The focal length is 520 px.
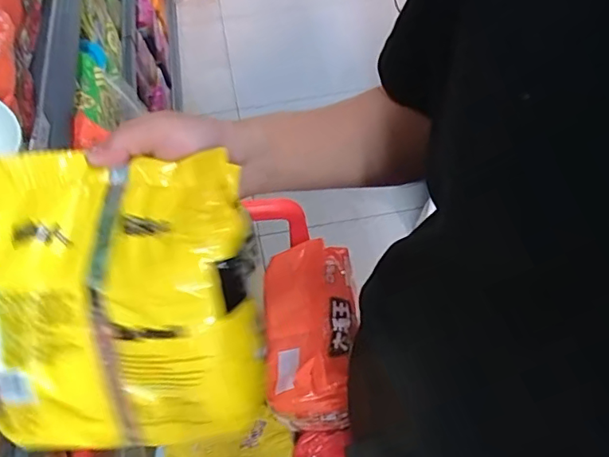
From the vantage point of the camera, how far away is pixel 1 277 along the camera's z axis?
34.4cm

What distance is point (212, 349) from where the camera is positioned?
0.347 metres

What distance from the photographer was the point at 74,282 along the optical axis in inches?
13.41

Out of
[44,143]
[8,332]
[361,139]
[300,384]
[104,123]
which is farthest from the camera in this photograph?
[104,123]

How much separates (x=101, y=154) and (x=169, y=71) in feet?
5.277

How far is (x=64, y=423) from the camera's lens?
0.366 metres

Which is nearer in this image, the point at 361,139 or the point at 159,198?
the point at 159,198

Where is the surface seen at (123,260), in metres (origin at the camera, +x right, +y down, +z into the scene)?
(-0.117, 0.021, 0.337)

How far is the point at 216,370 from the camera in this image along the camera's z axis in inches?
13.92

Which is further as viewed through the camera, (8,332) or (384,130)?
(384,130)

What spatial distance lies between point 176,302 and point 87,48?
97.5cm

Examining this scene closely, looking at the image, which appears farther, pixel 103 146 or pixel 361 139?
pixel 361 139

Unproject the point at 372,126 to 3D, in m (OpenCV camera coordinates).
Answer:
(0.056, -0.082, 0.425)

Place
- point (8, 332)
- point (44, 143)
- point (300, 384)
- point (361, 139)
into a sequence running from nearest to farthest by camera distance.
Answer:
point (8, 332)
point (361, 139)
point (300, 384)
point (44, 143)

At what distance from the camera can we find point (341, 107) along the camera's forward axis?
42.8 cm

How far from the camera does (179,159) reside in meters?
0.369

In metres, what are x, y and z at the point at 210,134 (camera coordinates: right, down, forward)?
(-0.067, -0.067, 0.375)

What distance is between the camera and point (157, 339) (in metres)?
0.339

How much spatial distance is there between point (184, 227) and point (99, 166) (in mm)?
86

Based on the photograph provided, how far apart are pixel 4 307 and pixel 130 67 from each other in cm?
117.8

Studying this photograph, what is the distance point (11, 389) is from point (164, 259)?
14.2 centimetres

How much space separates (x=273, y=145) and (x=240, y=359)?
16.0cm

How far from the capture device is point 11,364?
1.146ft
